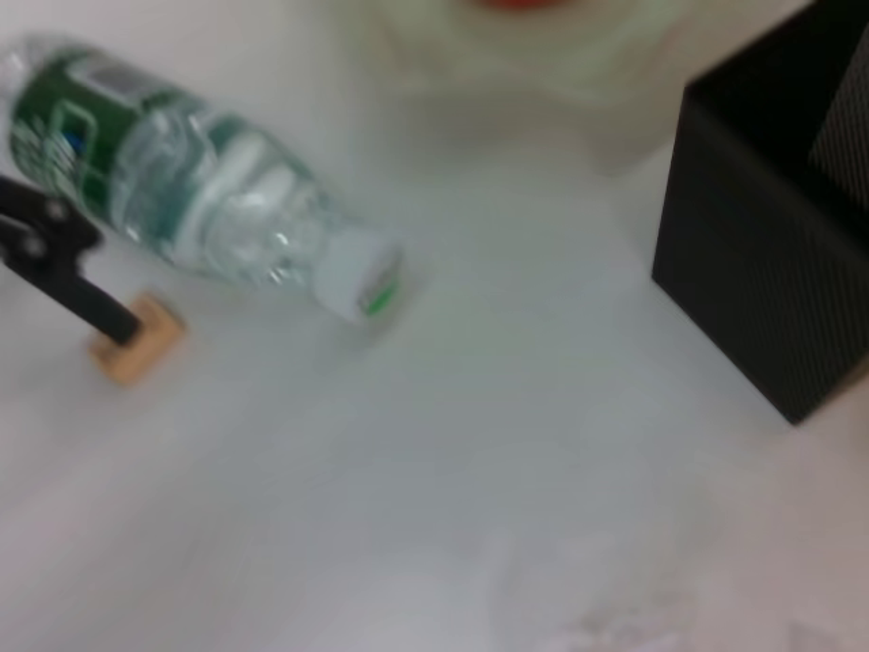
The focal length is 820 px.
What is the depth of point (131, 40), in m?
0.379
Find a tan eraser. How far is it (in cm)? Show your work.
Pixel: (128, 363)
Opposite edges: (103, 372), (168, 310)
Span in pixels = √((168 - 103)² + (372 - 310)²) = 90 px
Actual span ≈ 3.2 cm
Depth = focal length × actual span / span in pixels = 820 × 3.2 / 90 = 29.2 cm
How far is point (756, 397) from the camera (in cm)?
27.1
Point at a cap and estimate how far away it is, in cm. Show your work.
Pixel: (355, 281)
Opposite edges: (337, 313), (380, 234)
Span in pixels = √((380 - 337)² + (313 - 234)²) = 90 px
Actual span ≈ 3.0 cm
Depth = focal length × actual span / span in pixels = 820 × 3.0 / 90 = 27.3 cm
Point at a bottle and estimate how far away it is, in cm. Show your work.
Pixel: (167, 169)
Opposite edges: (157, 253), (227, 112)
Span in pixels = √((227 - 157)² + (253 - 112)²) = 157 px
Actual span ≈ 5.5 cm
Depth = focal length × actual span / span in pixels = 820 × 5.5 / 157 = 28.7 cm
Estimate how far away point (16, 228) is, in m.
0.235
